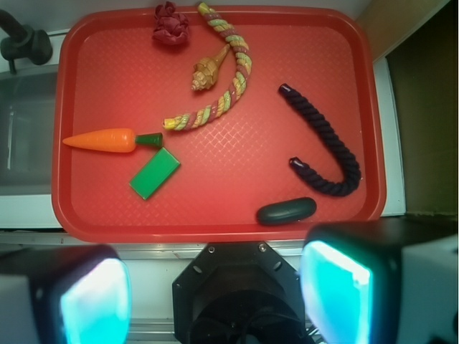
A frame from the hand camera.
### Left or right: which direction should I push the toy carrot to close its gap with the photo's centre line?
Right.

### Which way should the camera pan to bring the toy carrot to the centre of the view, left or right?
Left.

